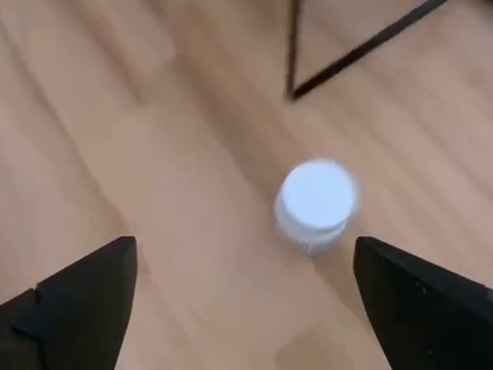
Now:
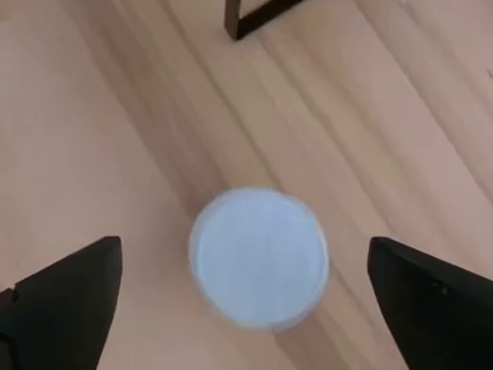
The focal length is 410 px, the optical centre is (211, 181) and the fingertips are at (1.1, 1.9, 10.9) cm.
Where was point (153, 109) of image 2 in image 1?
[244, 149]
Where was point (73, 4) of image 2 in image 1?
[191, 91]
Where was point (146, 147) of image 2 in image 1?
[240, 172]
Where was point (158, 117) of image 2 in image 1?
[247, 154]
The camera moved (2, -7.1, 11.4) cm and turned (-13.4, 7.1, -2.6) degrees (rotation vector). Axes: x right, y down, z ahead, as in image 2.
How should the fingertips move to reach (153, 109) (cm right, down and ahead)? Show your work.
Same point in image 1: (244, 149)
Lens distortion: small
With the camera's turn undone = (244, 149) rotated by (13.4, -7.1, 2.6) degrees = (197, 49)
Disparity in y = 49 - 109 = -60 px
Pixels from centre = 49 - 181 = -132 px
Depth = (focal length · move down - pixels from centre · move ahead) / disparity = (410 · (-7.1) - (-132) · 11.4) / (-60) = (-2911 - (-1504.8)) / (-60) = -1406.2 / (-60) = 23.4 cm
Right of the camera = (x - centre x) · depth / focal length = (153 - 211) · 23.4 / 410 = -3.3 cm
Down from the camera = (y - centre y) · depth / focal length = (109 - 181) · 23.4 / 410 = -4.1 cm
Offset = (right, down, depth) - fingertips = (-3.3, -4.1, 23.4) - (1.1, 1.9, 10.9) = (-4.4, -6.0, 12.5) cm
Would the fingertips close on that exact spot? no
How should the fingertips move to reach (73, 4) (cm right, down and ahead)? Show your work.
Same point in image 1: (191, 91)
Lens distortion: small
With the camera's turn undone = (191, 91) rotated by (13.4, -7.1, 2.6) degrees = (142, -21)
Disparity in x = 142 - 73 = 69 px
Pixels from centre = 142 - 211 = -69 px
Depth = (focal length · move right - pixels from centre · move ahead) / disparity = (410 · 2 - (-69) · 11.4) / 69 = (820 - (-786.6)) / 69 = 1606.6 / 69 = 23.3 cm
Right of the camera ≈ -7.9 cm
Down from the camera ≈ -10.2 cm
Offset = (right, down, depth) - fingertips = (-7.9, -10.2, 23.3) - (1.1, 1.9, 10.9) = (-9.0, -12.1, 12.4) cm
Would the fingertips close on that exact spot? no
